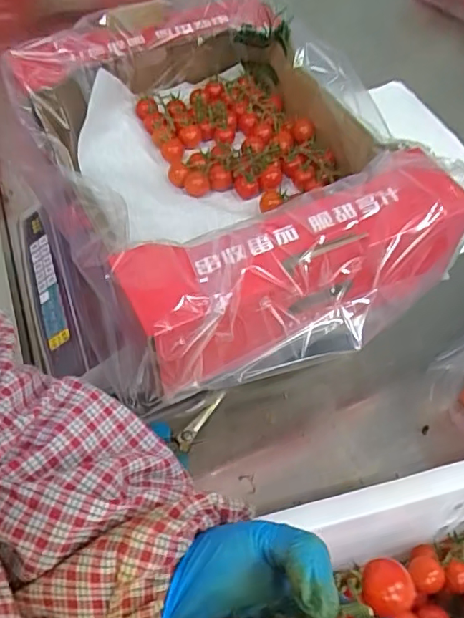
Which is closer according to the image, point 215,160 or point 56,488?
point 56,488

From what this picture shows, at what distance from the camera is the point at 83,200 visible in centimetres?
48.6

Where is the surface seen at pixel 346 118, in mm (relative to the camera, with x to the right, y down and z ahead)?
(115, -191, 562)

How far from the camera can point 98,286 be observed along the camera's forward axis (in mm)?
442

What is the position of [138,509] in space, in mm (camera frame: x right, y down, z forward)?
(-48, 103, 270)

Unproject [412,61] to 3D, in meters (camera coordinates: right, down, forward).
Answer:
(0.358, -0.490, 1.123)

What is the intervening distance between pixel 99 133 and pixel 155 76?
0.355 feet

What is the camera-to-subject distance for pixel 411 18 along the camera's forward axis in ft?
3.699

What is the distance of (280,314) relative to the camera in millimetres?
418

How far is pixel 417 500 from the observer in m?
0.361

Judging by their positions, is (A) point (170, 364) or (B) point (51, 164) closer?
(A) point (170, 364)

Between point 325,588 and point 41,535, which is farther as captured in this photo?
point 41,535

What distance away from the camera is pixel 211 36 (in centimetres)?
61.1

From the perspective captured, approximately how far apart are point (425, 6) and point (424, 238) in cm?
87.8

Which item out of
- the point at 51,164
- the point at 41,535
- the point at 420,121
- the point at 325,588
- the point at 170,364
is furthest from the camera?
the point at 420,121

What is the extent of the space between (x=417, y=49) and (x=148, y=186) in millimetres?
806

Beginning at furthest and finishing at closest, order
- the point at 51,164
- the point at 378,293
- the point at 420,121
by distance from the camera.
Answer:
the point at 420,121 → the point at 51,164 → the point at 378,293

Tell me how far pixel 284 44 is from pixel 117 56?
0.186 meters

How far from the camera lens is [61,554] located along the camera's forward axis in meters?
0.259

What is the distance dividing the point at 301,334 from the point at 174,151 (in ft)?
0.988

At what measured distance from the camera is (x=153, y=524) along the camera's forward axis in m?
0.258

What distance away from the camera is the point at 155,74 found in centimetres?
64.5

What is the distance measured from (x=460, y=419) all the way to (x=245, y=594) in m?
0.384
